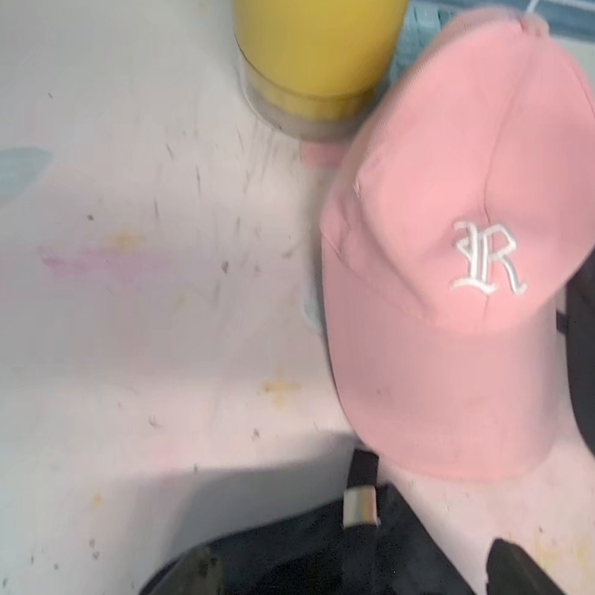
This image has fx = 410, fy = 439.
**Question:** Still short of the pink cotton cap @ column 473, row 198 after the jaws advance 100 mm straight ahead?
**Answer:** yes

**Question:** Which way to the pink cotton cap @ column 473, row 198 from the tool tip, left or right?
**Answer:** right

